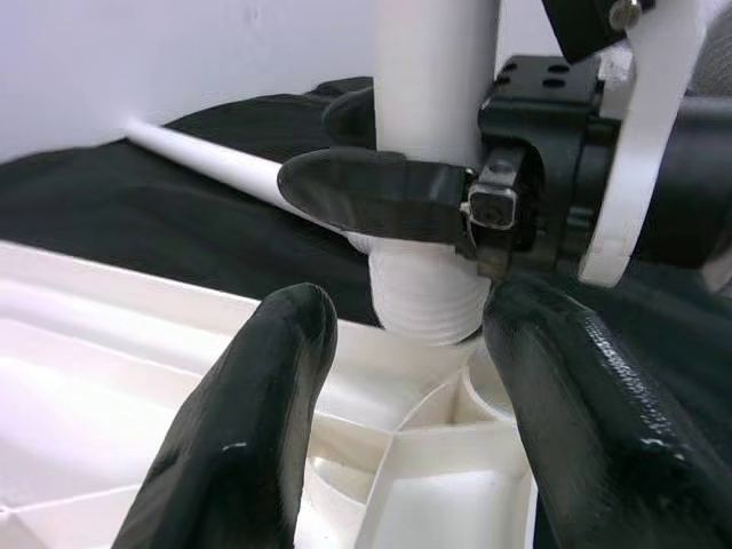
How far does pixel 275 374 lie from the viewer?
0.216 ft

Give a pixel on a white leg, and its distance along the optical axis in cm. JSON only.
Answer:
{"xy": [436, 80], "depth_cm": 12.5}

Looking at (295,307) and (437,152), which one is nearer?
(295,307)

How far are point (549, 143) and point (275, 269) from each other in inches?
10.02

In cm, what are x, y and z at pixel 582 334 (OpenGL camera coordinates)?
(3.2, -0.8, -6.9)

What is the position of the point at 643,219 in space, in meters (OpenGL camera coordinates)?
(0.069, 0.015, -0.113)

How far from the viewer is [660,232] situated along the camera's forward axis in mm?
116

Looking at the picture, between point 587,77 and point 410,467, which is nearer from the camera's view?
point 587,77

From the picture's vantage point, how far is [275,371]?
66mm

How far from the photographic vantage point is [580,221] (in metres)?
0.122

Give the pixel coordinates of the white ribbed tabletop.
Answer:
[102,344]

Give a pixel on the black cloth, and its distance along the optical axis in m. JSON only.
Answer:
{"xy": [138, 195], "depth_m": 0.427}

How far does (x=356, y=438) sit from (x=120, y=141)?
43.0 centimetres

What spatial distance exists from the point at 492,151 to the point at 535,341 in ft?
0.235

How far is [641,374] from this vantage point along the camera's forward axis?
0.202 feet

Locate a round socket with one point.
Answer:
(491, 383)

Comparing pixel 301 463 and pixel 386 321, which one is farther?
pixel 386 321

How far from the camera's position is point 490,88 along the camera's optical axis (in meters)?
0.130

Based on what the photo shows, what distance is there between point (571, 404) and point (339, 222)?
0.310 feet

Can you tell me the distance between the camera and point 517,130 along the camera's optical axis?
122mm

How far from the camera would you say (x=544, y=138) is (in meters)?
0.119
